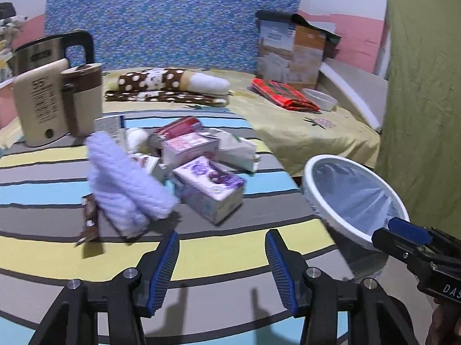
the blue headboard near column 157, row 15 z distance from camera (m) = 0.95
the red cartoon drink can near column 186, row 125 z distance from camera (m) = 0.29
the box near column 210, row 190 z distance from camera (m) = 0.21
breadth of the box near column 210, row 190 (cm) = 6
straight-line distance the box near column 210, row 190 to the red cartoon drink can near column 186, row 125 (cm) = 14
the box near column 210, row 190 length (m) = 0.08
